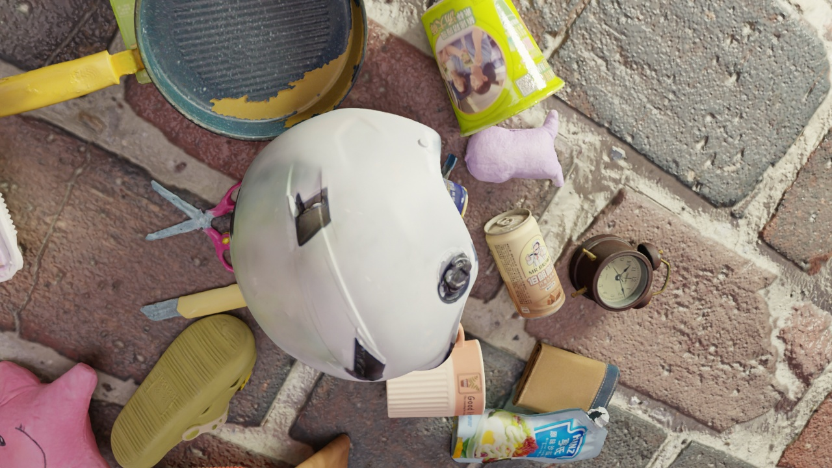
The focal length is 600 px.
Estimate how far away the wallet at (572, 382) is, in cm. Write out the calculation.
Opposite edges: (522, 371), (610, 400)
True size ≈ 11.4 cm
Size in pixels = √((610 − 522)² + (400 − 371)²) = 93 px
Depth = focal length × true size / size in pixels = 600 × 11.4 / 93 = 73.5 cm
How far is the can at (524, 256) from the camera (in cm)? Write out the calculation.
Opposite edges: (503, 212), (548, 316)
True size ≈ 12.7 cm
Size in pixels = √((548 − 503)² + (316 − 212)²) = 113 px
Depth = focal length × true size / size in pixels = 600 × 12.7 / 113 = 67.4 cm
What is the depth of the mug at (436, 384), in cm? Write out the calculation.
Opposite edges: (386, 381), (485, 380)
True size ≈ 11.1 cm
Size in pixels = √((485 − 386)² + (381 − 380)²) = 99 px
Depth = focal length × true size / size in pixels = 600 × 11.1 / 99 = 67.3 cm
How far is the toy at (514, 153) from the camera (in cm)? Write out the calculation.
Opposite edges: (464, 157), (557, 157)
True size ≈ 10.0 cm
Size in pixels = 557 − 464 = 93 px
Depth = focal length × true size / size in pixels = 600 × 10.0 / 93 = 64.5 cm
